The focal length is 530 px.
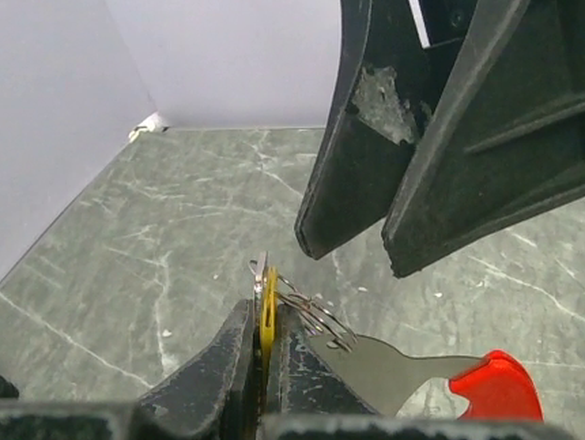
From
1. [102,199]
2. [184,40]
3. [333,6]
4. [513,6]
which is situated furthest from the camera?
[184,40]

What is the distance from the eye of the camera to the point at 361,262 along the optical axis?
0.503m

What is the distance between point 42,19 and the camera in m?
0.679

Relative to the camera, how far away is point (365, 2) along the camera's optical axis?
0.187m

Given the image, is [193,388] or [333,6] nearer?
[193,388]

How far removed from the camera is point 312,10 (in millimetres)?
660

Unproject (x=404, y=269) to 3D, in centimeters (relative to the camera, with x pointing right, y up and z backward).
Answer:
(2.9, -1.3, -13.8)

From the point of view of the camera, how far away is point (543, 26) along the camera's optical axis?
148mm

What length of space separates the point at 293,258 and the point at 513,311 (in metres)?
0.211

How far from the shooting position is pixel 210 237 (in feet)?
1.933

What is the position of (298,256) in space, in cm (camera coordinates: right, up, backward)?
(0.6, -3.7, -53.1)

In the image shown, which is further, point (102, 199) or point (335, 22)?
point (102, 199)

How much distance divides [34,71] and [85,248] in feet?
0.775

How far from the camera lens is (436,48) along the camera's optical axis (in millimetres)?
196

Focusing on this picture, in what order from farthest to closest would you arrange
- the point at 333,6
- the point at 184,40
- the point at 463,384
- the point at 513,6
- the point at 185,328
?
the point at 184,40 > the point at 333,6 > the point at 185,328 > the point at 463,384 > the point at 513,6

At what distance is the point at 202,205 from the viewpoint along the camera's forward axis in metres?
0.641

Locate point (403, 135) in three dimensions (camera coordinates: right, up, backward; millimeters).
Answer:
(40, 30, -193)

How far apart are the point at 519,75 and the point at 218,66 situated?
669mm

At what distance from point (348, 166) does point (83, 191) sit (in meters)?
0.631

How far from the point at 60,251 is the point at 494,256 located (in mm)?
490

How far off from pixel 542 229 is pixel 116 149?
0.609 meters

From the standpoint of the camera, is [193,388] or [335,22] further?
[335,22]

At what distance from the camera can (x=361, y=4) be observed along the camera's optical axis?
0.189 meters
